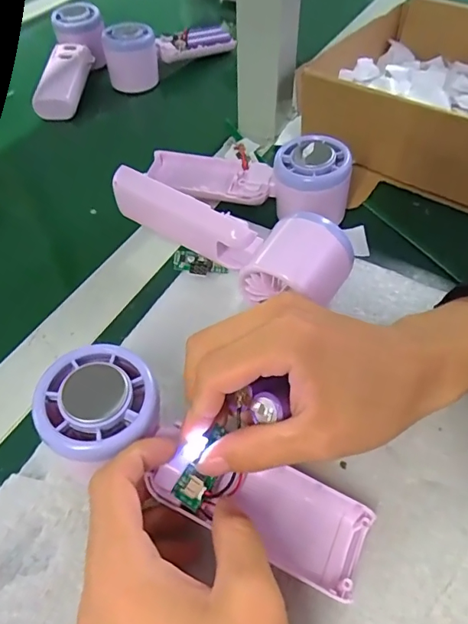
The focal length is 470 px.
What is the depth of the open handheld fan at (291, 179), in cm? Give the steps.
Edges: (151, 163), (350, 181)
True size ~ 15.9 cm
Apparent size = sqrt((350 - 151)**2 + (181 - 163)**2) = 200 px
Distance = focal length * true size / apparent size = 470 * 15.9 / 200 = 37.4 cm
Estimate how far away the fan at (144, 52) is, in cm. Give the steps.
Edges: (102, 48), (235, 48)
True size ~ 15.0 cm
Apparent size = 235 - 102 = 133 px
Distance = focal length * true size / apparent size = 470 * 15.0 / 133 = 53.0 cm
